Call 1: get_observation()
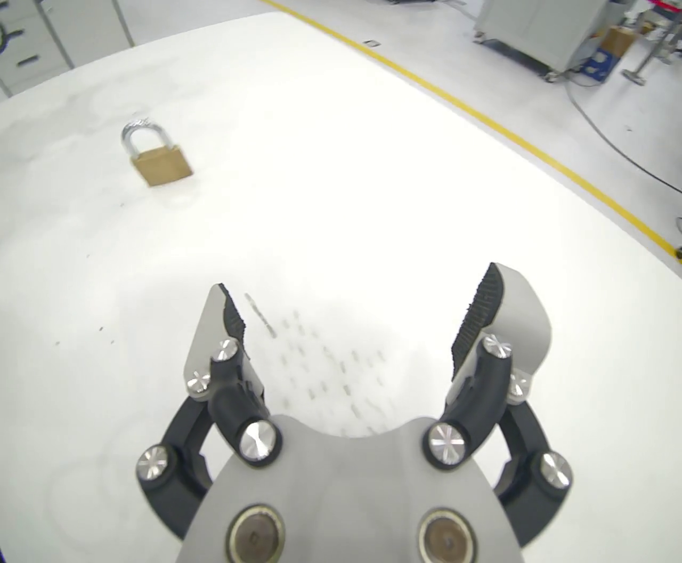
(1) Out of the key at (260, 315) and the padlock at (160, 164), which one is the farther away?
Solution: The padlock
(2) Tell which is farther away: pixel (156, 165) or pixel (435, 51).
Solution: Pixel (435, 51)
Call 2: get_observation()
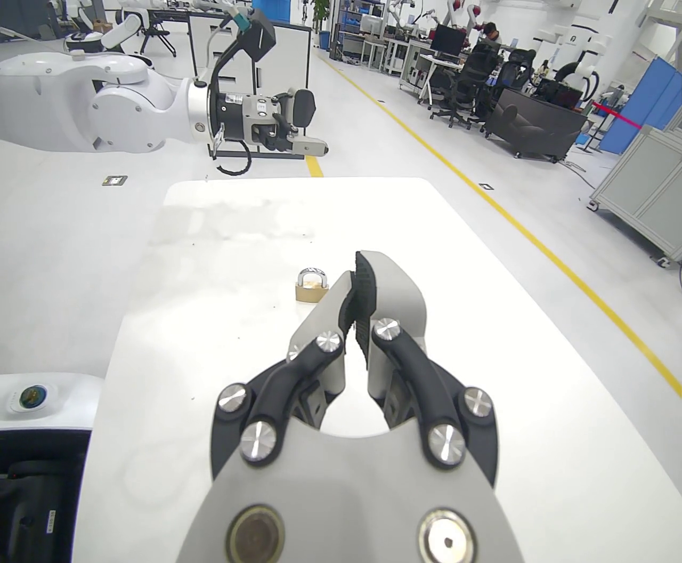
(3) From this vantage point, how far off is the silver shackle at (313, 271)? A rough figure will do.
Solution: About 0.32m
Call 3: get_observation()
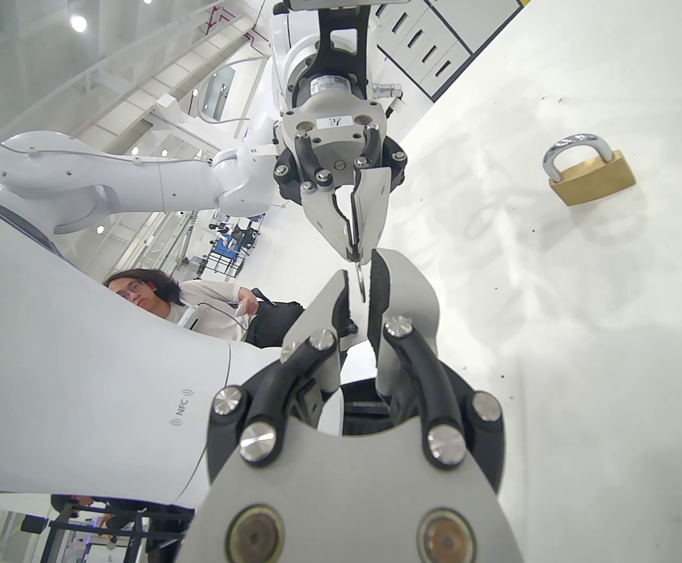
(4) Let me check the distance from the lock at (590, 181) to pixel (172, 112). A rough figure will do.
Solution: About 5.34m
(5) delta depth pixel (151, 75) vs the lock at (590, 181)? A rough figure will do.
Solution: About 3.72m
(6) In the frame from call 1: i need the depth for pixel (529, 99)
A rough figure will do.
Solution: About 1.88m
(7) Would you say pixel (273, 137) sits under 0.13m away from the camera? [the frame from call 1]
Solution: No
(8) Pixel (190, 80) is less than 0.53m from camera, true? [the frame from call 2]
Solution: Yes
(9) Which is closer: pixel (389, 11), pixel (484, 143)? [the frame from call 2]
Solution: Pixel (484, 143)
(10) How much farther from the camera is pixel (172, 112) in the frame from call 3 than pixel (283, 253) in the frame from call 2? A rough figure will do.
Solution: 3.46m
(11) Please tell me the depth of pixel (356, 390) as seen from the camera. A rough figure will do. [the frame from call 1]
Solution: About 0.17m
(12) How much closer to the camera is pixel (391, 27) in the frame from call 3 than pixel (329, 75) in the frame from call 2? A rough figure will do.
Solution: 2.91m
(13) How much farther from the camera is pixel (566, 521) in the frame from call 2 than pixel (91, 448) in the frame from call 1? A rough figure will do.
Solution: 0.06m
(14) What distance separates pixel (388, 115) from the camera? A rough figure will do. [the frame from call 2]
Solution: About 3.66m
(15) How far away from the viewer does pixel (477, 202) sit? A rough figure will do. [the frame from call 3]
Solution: About 0.28m
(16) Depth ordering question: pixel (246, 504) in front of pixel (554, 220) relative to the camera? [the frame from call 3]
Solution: Yes
